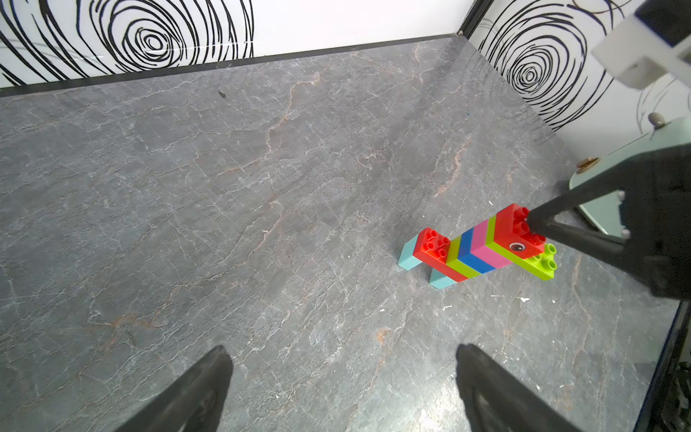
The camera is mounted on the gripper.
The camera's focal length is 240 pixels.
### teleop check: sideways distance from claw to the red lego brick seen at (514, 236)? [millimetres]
144 millimetres to the right.

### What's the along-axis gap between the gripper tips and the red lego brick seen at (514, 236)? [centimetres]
11.1 centimetres.

